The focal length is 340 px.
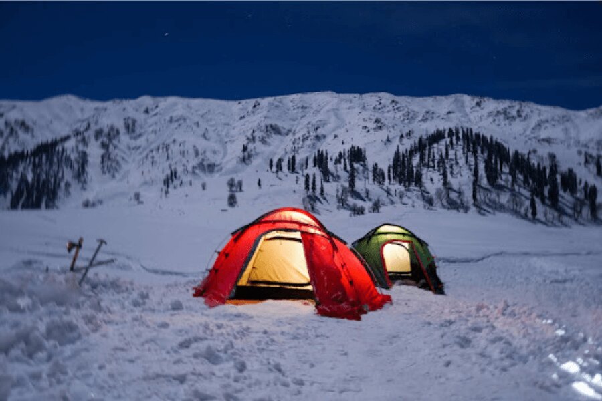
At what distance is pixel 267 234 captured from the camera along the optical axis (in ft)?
31.9

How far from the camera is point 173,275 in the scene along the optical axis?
43.4ft

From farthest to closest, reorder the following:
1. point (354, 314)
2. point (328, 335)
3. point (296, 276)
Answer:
point (296, 276)
point (354, 314)
point (328, 335)

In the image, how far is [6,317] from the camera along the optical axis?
4.53 m

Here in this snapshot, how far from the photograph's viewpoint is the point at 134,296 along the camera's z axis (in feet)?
26.6

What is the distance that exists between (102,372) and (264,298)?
5734 mm

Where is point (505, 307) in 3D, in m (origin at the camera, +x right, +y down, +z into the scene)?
(5.04, 2.63, 8.49)

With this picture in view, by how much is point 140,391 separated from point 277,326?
3314 millimetres

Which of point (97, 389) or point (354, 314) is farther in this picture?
point (354, 314)

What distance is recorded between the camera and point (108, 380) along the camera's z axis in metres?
3.84

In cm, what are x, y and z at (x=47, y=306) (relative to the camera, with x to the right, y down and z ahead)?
(-386, 161, 524)

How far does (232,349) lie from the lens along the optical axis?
17.2ft

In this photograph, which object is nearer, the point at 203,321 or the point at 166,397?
the point at 166,397

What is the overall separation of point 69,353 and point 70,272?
4.57 meters

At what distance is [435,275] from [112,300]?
10563 mm

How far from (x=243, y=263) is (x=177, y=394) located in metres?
5.08

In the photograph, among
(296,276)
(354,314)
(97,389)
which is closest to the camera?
(97,389)

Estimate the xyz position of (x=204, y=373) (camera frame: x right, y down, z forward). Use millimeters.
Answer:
(-1235, 2217, 4398)

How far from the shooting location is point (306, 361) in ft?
17.4

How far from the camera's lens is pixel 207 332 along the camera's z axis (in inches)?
227

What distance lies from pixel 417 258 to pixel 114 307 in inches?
384

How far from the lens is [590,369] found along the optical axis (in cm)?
477

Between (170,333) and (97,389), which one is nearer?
(97,389)
